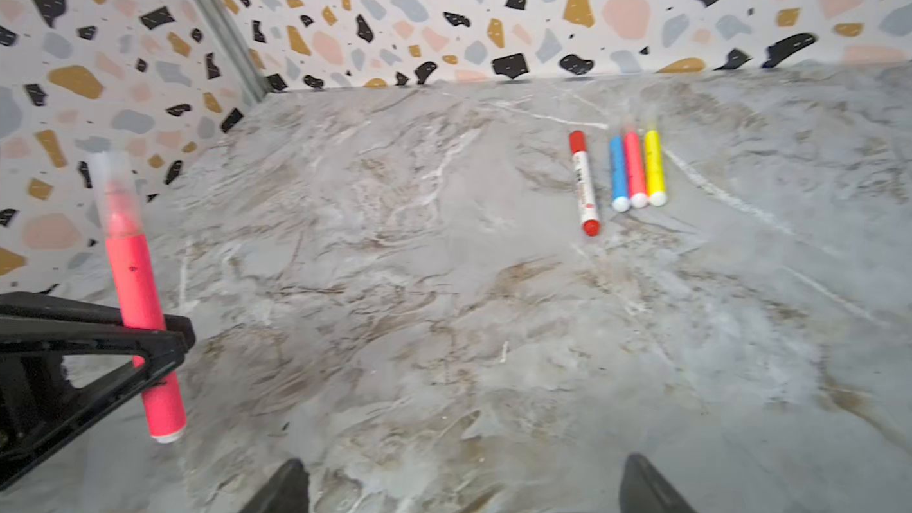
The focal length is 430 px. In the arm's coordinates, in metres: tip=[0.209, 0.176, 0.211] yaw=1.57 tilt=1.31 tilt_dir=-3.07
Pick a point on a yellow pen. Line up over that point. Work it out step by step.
Yellow pen: pixel (652, 168)
Going straight down, the gripper lands: below the image
Offset right in the image ≈ 0.145 m
Offset up in the image ≈ 0.310 m
Image right, in the arm's axes = (cos(yaw), sin(yaw)) = (cos(1.57), sin(1.57)) = (0.001, 1.000)
Image up, in the arm's axes = (-sin(yaw), cos(yaw)) = (-1.000, 0.001)
Move = offset right · image right + offset up · image up = 0.145 · (0.001, 1.000) + 0.310 · (-1.000, 0.001) = (-0.310, 0.145) m
New position = tip + move = (0.209, 0.176) + (-0.310, 0.145) = (-0.101, 0.321) m
Distance to move = √((-0.310)² + 0.145²) = 0.342 m
Lined up already (within 0.02 m)? 0.342 ≥ 0.02, so no
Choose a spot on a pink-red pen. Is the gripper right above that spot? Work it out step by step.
Pink-red pen: pixel (133, 278)
Going straight down, the gripper lands: below the image
Offset right in the image ≈ -0.155 m
Offset up in the image ≈ 0.099 m
Image right, in the arm's axes = (cos(yaw), sin(yaw)) = (cos(1.57), sin(1.57)) = (0.001, 1.000)
Image up, in the arm's axes = (-sin(yaw), cos(yaw)) = (-1.000, 0.001)
Move = offset right · image right + offset up · image up = -0.155 · (0.001, 1.000) + 0.099 · (-1.000, 0.001) = (-0.099, -0.155) m
New position = tip + move = (0.209, 0.176) + (-0.099, -0.155) = (0.110, 0.021) m
Distance to move = √((-0.099)² + (-0.155)²) = 0.184 m
Lined up (within 0.02 m)? 0.184 ≥ 0.02, so no
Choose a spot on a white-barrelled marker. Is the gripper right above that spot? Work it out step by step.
White-barrelled marker: pixel (585, 185)
Going straight down, the gripper lands: below the image
Offset right in the image ≈ 0.079 m
Offset up in the image ≈ 0.305 m
Image right, in the arm's axes = (cos(yaw), sin(yaw)) = (cos(1.57), sin(1.57)) = (0.001, 1.000)
Image up, in the arm's axes = (-sin(yaw), cos(yaw)) = (-1.000, 0.001)
Move = offset right · image right + offset up · image up = 0.079 · (0.001, 1.000) + 0.305 · (-1.000, 0.001) = (-0.305, 0.079) m
New position = tip + move = (0.209, 0.176) + (-0.305, 0.079) = (-0.096, 0.255) m
Distance to move = √((-0.305)² + 0.079²) = 0.315 m
Lined up (within 0.02 m)? 0.315 ≥ 0.02, so no
